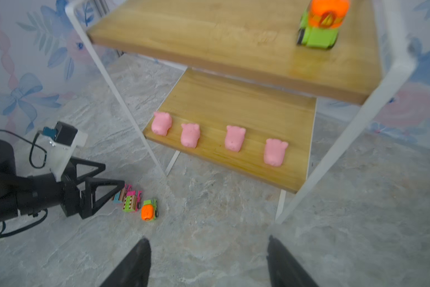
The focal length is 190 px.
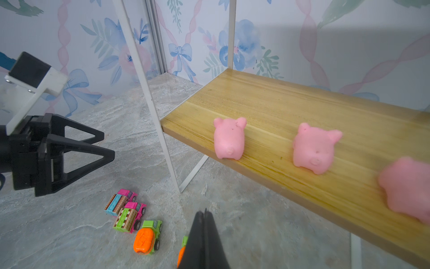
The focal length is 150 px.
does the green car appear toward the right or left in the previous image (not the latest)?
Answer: right
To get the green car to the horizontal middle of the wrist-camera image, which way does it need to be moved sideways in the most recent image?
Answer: right
